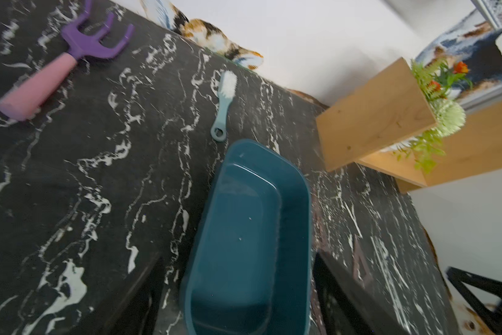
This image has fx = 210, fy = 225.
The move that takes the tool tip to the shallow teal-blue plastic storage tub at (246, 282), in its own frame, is 0.01 m right, 0.21 m down and 0.12 m forward.
